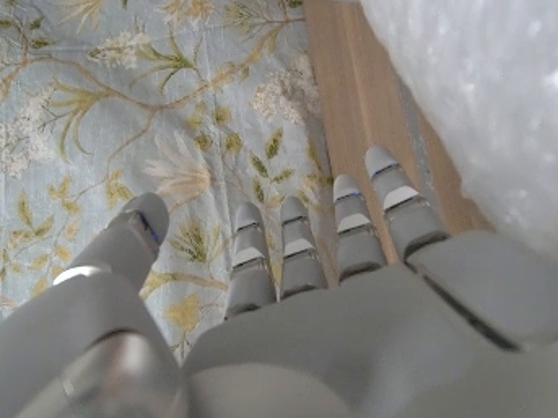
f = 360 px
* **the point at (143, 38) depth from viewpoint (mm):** 598
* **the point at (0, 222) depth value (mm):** 496
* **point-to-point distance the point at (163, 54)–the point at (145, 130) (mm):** 142
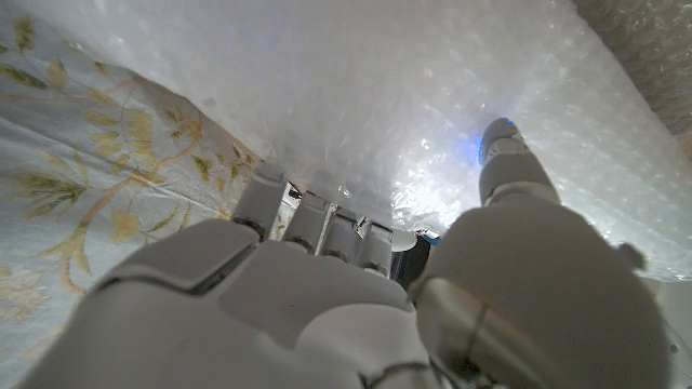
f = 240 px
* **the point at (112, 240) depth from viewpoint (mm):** 350
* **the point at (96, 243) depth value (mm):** 335
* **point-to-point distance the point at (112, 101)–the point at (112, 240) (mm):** 184
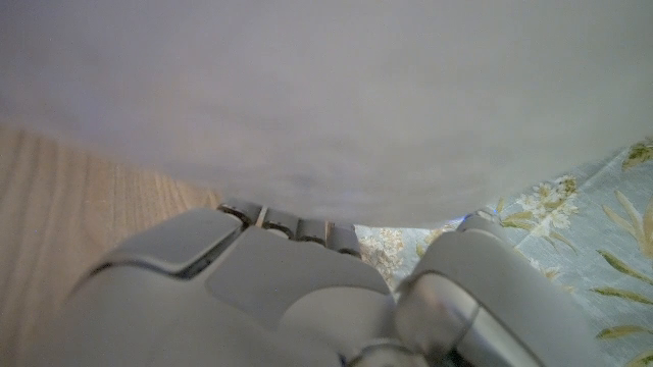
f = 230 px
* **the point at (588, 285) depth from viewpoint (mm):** 335
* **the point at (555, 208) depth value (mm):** 374
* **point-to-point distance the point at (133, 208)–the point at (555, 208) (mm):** 551
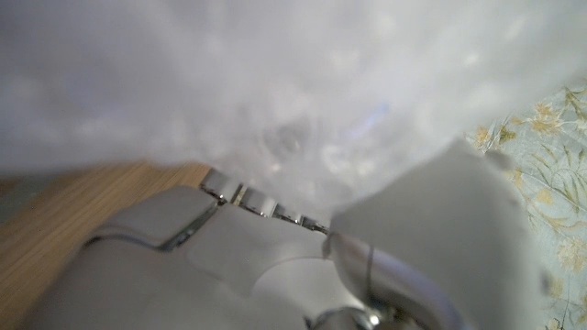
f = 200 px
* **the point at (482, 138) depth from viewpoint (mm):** 525
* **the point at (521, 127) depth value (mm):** 543
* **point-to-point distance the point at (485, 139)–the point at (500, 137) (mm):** 44
